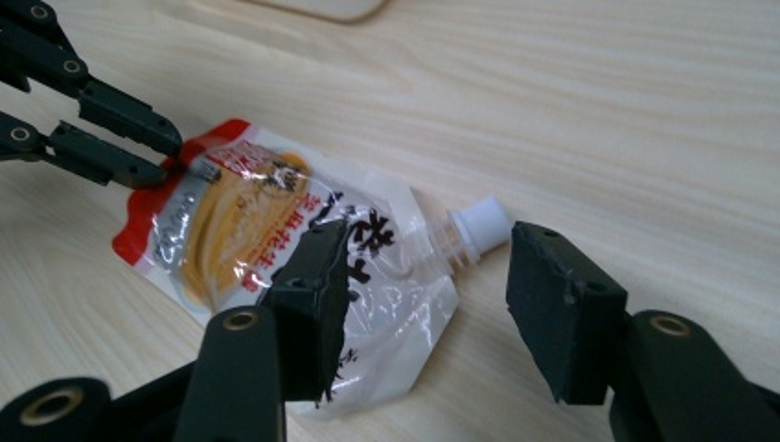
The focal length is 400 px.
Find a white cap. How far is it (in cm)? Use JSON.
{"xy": [482, 225], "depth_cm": 14.6}
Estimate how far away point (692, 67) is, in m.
0.161
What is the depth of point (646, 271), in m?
0.132
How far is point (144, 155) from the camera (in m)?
0.236
